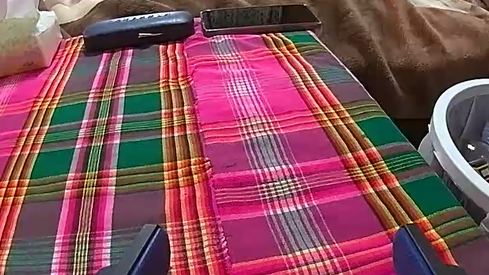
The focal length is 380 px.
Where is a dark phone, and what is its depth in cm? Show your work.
Pixel: (263, 19)
Edges: (201, 24), (316, 15)
Apparent size = √((316 - 201)² + (24 - 15)²) = 115 px
Actual size ≈ 15.8 cm
Depth = focal length × actual size / apparent size = 380 × 15.8 / 115 = 52.2 cm
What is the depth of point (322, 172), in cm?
25.9
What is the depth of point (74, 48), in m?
0.436
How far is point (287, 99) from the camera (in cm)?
34.0
